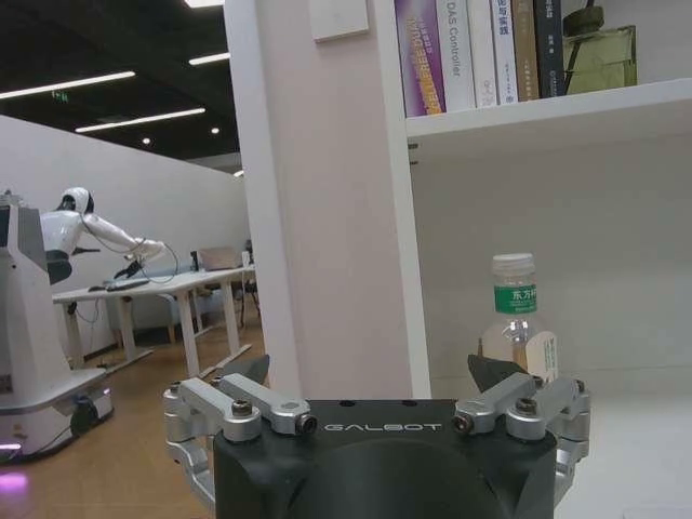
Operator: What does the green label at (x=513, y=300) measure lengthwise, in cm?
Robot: approximately 3.8 cm
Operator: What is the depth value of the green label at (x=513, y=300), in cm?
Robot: approximately 42.0 cm
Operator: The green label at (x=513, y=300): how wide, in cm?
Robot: approximately 2.7 cm
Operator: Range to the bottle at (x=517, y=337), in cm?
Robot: approximately 41.4 cm
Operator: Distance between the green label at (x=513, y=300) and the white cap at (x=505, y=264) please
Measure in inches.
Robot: approximately 1.4 in
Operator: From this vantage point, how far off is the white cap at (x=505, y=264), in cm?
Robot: approximately 42.1 cm
